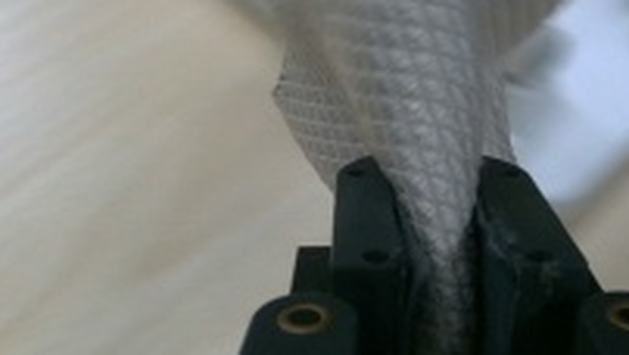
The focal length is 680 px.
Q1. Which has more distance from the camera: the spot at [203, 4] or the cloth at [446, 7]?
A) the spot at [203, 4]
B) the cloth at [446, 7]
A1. A) the spot at [203, 4]

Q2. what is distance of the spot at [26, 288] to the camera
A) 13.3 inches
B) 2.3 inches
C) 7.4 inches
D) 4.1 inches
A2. C) 7.4 inches

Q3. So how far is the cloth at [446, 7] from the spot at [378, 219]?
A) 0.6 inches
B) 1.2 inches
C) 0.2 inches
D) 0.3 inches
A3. B) 1.2 inches

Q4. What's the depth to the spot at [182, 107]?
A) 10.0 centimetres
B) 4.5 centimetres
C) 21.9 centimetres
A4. C) 21.9 centimetres

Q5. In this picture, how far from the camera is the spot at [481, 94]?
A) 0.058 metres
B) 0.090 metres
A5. B) 0.090 metres

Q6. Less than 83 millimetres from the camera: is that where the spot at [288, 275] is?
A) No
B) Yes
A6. A) No

